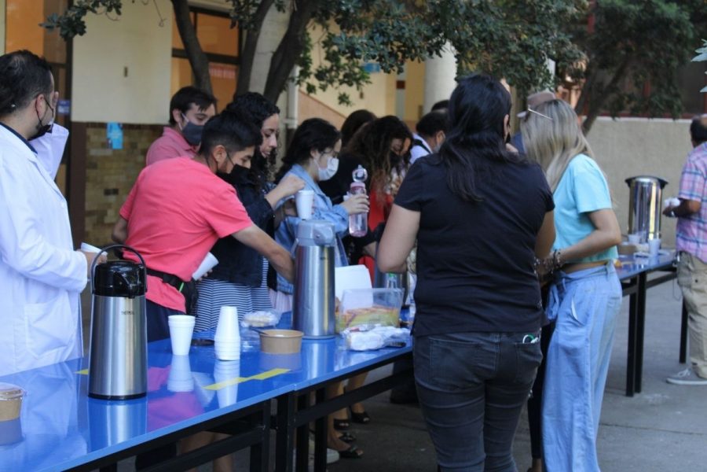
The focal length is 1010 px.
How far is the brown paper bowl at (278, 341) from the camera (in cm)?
387.1
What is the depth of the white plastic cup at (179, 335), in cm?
371.1
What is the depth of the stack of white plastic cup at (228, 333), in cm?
371.7
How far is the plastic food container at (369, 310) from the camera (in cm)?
440.6
